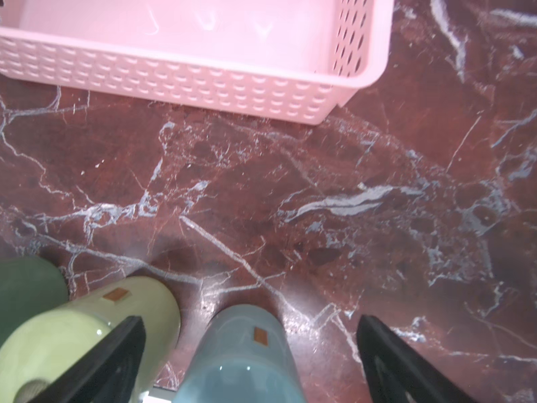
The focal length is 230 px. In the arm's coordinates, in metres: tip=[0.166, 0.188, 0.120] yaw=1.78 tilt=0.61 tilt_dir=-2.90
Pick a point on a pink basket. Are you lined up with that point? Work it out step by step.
Pink basket: pixel (278, 59)
Spot straight below the gripper: (253, 277)
Error right in the image ≈ 0.024 m
Error up in the image ≈ 0.193 m
Image right, in the arm's axes = (cos(yaw), sin(yaw)) = (cos(1.78), sin(1.78)) = (-0.208, 0.978)
Image up, in the arm's axes = (-sin(yaw), cos(yaw)) = (-0.978, -0.208)
Move = error right × image right + error up × image up = 0.024 × (-0.208, 0.978) + 0.193 × (-0.978, -0.208) = (-0.194, -0.017) m
Goal = tip + move = (0.166, 0.188) + (-0.194, -0.017) = (-0.028, 0.171) m
Length of the move = √((-0.194)² + (-0.017)²) = 0.195 m
Lined up (within 0.02 m)? 0.195 ≥ 0.02, so no
